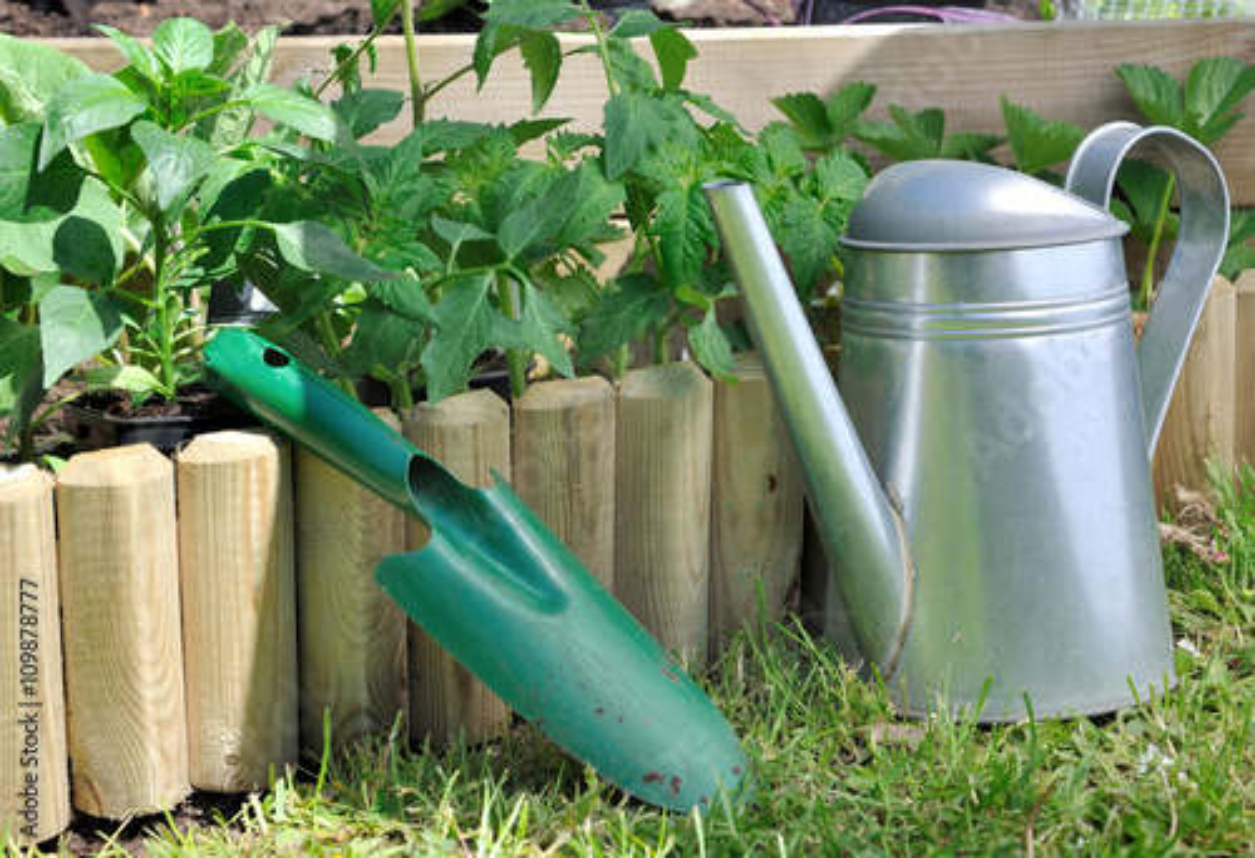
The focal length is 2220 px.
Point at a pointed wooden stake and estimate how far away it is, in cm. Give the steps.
Pixel: (124, 630)
Edge pixels: (114, 450), (129, 811)
Apparent size = √((129 - 114)² + (811 - 450)²) = 361 px
Physical size ≈ 15.3 cm
Depth = focal length · physical size / apparent size = 2220 · 15.3 / 361 = 94.1 cm
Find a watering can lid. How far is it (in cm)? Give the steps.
Pixel: (970, 211)
Edge pixels: (854, 206), (1125, 224)
Apparent size = √((1125 - 854)² + (224 - 206)²) = 272 px
Physical size ≈ 12.3 cm
Depth = focal length · physical size / apparent size = 2220 · 12.3 / 272 = 100.4 cm
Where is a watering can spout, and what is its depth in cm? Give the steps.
Pixel: (822, 435)
Edge pixels: (726, 184), (897, 661)
Apparent size = √((897 - 726)² + (661 - 184)²) = 507 px
Physical size ≈ 23.0 cm
Depth = focal length · physical size / apparent size = 2220 · 23.0 / 507 = 100.7 cm
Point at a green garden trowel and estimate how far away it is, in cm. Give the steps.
Pixel: (508, 595)
Edge pixels: (217, 334), (734, 801)
Apparent size = √((734 - 217)² + (801 - 334)²) = 697 px
Physical size ≈ 30.0 cm
Depth = focal length · physical size / apparent size = 2220 · 30.0 / 697 = 95.6 cm
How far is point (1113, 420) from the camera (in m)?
1.04
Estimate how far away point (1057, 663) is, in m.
1.03
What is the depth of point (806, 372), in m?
1.00
